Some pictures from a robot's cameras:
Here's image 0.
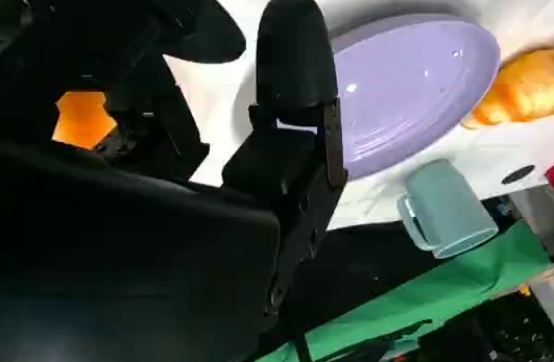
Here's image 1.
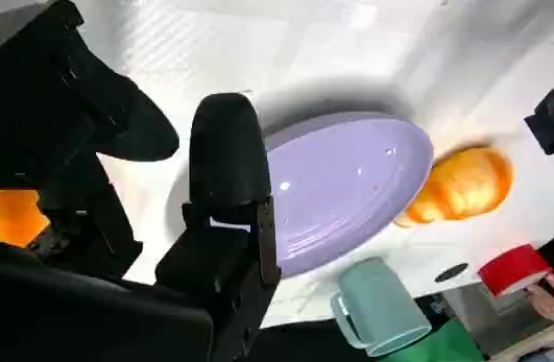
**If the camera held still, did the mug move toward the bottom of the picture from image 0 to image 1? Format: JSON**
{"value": "yes"}

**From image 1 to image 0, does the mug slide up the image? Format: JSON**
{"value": "yes"}

